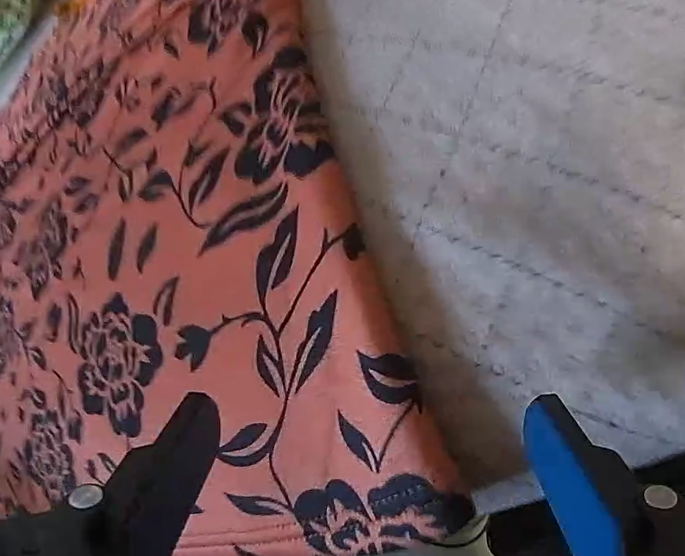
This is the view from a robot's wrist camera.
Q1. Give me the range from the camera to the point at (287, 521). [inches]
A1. 5.9 inches from the camera.

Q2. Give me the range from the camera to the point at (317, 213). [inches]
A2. 6.7 inches from the camera.

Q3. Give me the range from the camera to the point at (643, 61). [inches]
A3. 4.8 inches from the camera.

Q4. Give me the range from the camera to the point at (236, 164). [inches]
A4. 7.8 inches from the camera.

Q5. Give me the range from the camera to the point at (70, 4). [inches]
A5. 17.0 inches from the camera.

